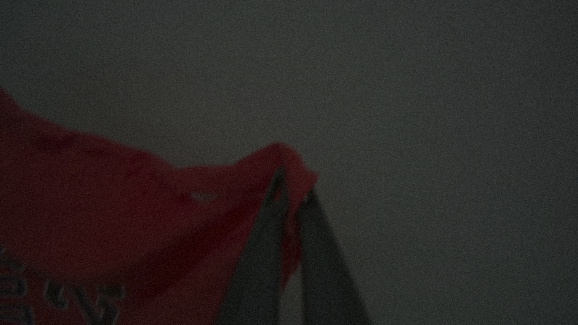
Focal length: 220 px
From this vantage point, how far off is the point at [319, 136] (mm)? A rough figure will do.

about 247mm

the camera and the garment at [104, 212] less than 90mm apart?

nope

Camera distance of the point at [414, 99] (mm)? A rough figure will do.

about 220mm

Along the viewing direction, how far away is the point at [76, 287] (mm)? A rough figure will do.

about 171mm

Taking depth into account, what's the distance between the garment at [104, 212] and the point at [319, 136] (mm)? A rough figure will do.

about 220mm

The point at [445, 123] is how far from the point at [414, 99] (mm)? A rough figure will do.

about 40mm

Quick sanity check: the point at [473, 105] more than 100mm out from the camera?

yep

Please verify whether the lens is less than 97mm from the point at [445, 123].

nope

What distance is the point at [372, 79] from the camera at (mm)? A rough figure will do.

about 225mm

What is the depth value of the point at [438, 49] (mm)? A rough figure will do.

about 215mm

